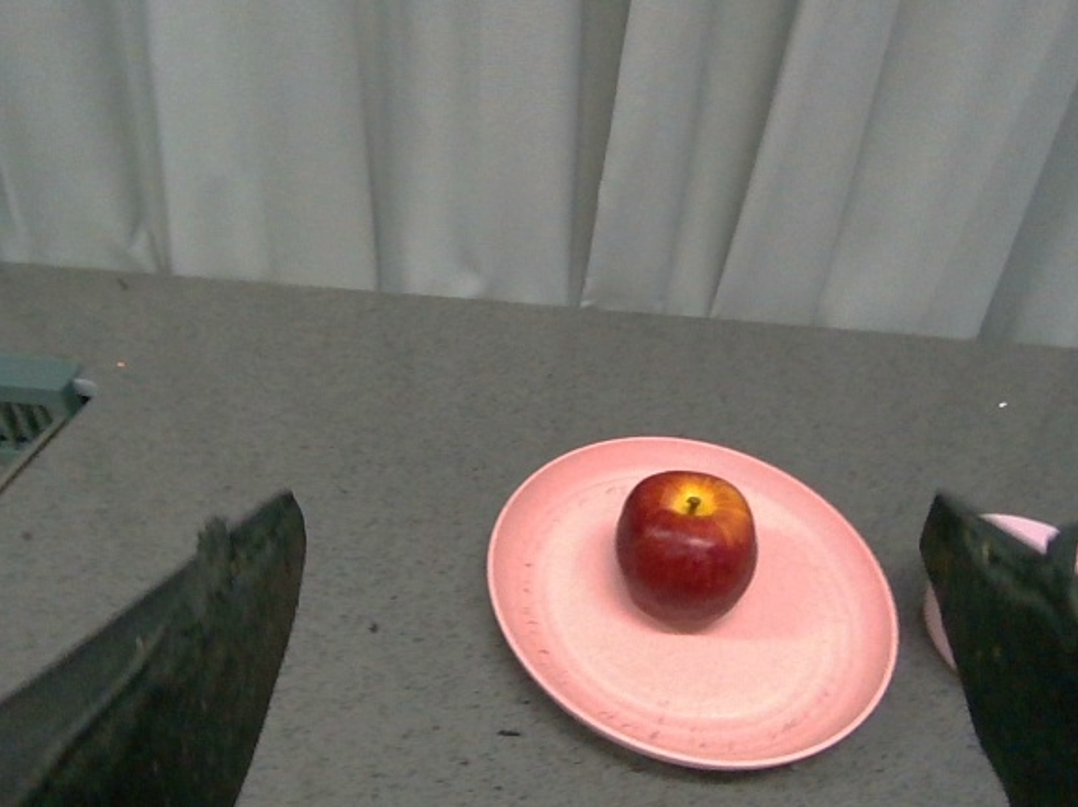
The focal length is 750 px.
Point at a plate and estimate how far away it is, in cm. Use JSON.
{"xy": [576, 630], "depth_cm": 41.1}
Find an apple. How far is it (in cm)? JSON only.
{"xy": [686, 548], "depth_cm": 38.1}
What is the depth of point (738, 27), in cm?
59.4
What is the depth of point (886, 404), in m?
0.627
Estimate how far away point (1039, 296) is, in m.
0.719
